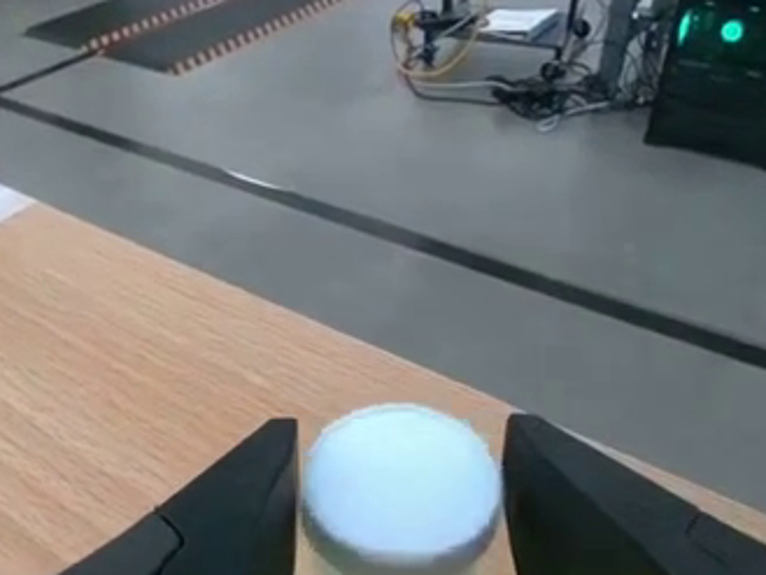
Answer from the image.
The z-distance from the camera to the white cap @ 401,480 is 97 mm.
